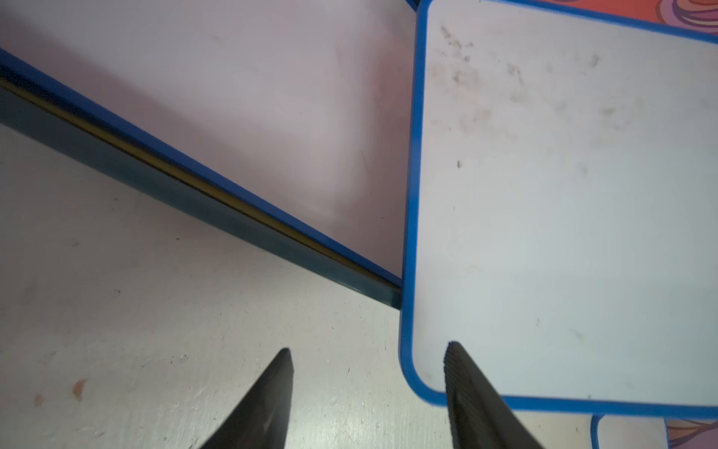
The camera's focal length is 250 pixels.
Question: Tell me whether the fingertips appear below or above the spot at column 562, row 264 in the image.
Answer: The fingertips appear below the spot at column 562, row 264 in the image.

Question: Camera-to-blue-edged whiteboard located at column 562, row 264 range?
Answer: About 12.6 cm.

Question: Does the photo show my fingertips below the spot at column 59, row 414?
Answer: No.

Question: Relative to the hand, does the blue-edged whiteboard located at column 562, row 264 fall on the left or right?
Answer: Right for the blue-edged whiteboard located at column 562, row 264.

